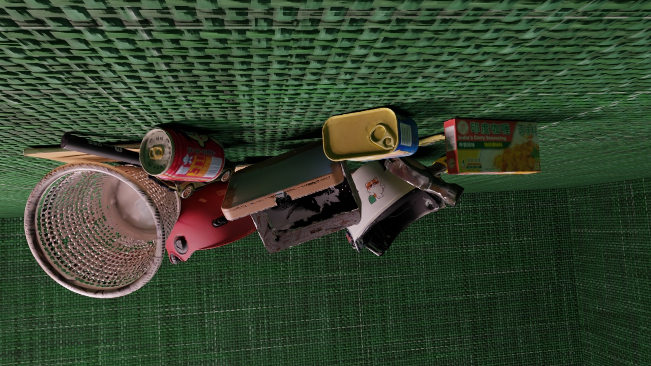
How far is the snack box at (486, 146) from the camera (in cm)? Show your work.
Endpoints: (445, 146), (539, 146)
Real size ≈ 13.7 cm
Apparent size = 539 - 445 = 94 px
Focal length ≈ 470 px
Distance = focal length × real size / apparent size = 470 × 13.7 / 94 = 68.5 cm
